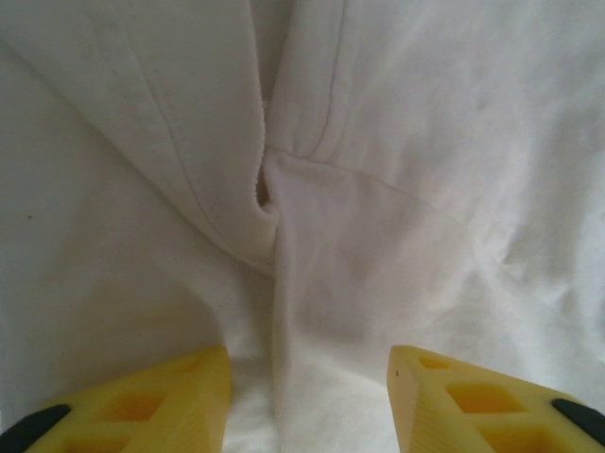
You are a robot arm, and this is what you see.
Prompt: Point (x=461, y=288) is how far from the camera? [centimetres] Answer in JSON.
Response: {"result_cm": 13.7}

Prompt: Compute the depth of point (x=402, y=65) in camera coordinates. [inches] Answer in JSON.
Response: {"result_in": 4.2}

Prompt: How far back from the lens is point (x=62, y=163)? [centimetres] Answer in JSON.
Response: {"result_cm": 7.3}

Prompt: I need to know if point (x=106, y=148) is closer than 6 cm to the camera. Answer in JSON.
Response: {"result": false}

